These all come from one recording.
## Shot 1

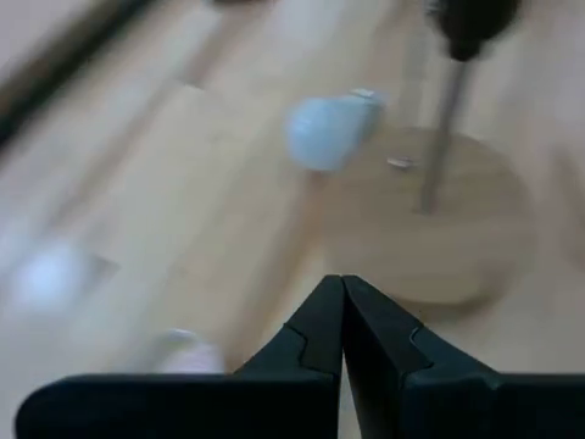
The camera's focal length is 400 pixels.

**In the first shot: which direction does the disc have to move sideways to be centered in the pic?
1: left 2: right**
1

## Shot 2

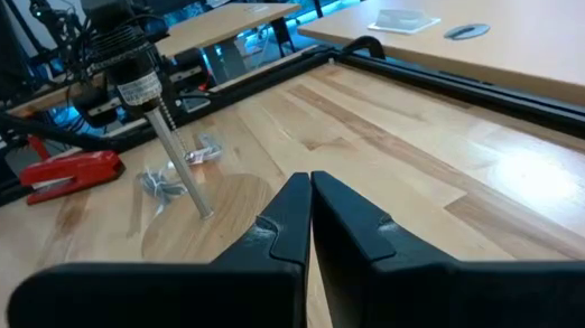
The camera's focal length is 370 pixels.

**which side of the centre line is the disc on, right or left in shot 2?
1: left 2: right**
1

